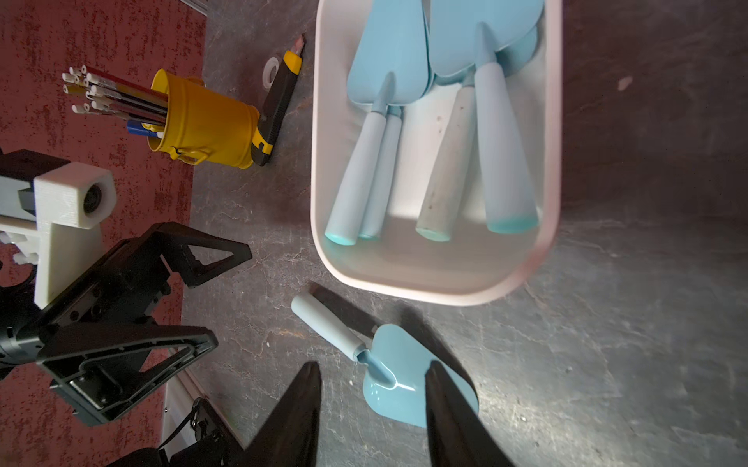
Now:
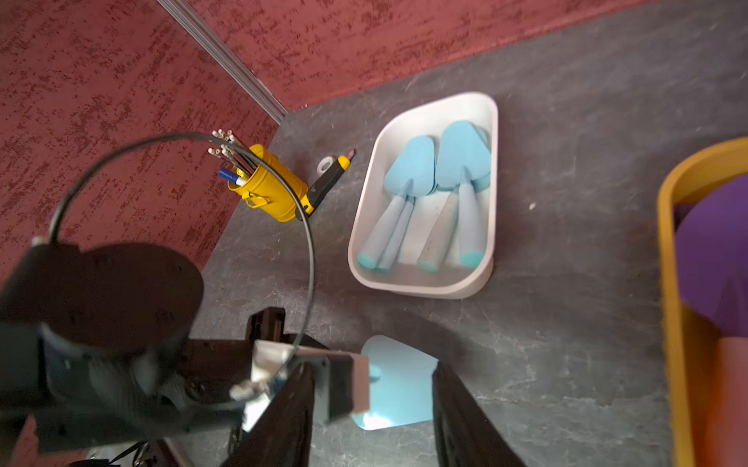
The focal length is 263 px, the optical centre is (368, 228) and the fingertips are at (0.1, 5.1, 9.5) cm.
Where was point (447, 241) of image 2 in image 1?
[460, 186]
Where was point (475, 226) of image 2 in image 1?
[510, 151]
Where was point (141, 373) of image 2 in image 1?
out of view
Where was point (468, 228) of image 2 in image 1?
[495, 159]
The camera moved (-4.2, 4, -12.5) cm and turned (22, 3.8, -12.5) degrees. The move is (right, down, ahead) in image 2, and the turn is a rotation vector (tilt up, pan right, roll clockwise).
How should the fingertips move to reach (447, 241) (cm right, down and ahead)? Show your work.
Same point in image 1: (460, 186)
Lens distortion: small
With the camera's turn undone = (460, 186) rotated by (-22, -3.8, 12.5) degrees = (439, 307)
Disparity in y = 307 − 241 = 66 px
Pixels from centre = 307 − 228 = 79 px
Depth = (focal length × move down − pixels from centre × move ahead) ÷ disparity = (263 × 4 − 79 × (-12.5)) ÷ 66 = (1052 − (-987.5)) ÷ 66 = 2039.5 ÷ 66 = 30.9 cm
Right of the camera = (x − centre x) × depth ÷ focal length = (447 − 368) × 30.9 ÷ 263 = 9.3 cm
Down from the camera = (y − centre y) × depth ÷ focal length = (241 − 228) × 30.9 ÷ 263 = 1.5 cm
Offset = (right, down, depth) − fingertips = (9.3, 1.5, 30.9) − (0.1, 5.1, 9.5) = (9.2, -3.6, 21.4) cm
If I closed now, would that point be between the fingertips? no
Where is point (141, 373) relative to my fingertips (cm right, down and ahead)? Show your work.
Same point in image 1: out of view, so can't triangulate
Depth by eye ≈ 13.4 cm
Right of the camera ≈ -11.6 cm
Down from the camera ≈ 6.9 cm
Offset = (right, down, depth) − fingertips = (-11.6, 6.9, 13.4) − (0.1, 5.1, 9.5) = (-11.7, 1.8, 3.9) cm
If I closed now, would that point be between the fingertips? no
